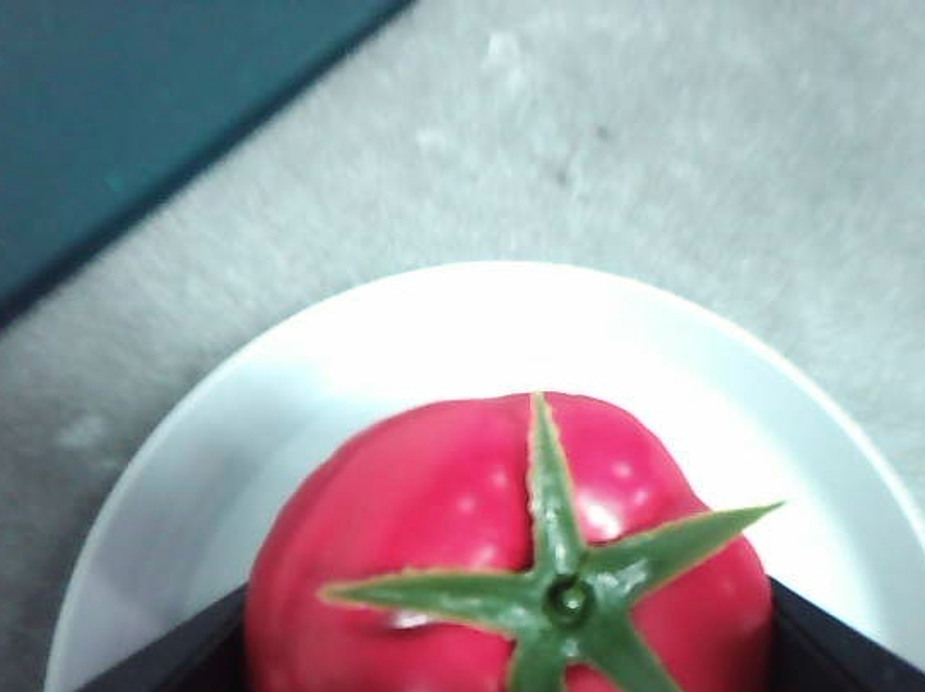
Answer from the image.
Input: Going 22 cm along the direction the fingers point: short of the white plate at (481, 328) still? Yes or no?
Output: No.
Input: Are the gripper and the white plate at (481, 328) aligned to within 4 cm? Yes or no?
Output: Yes.
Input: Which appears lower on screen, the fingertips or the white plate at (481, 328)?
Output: The fingertips.
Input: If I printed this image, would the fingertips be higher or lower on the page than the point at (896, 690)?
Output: Higher.
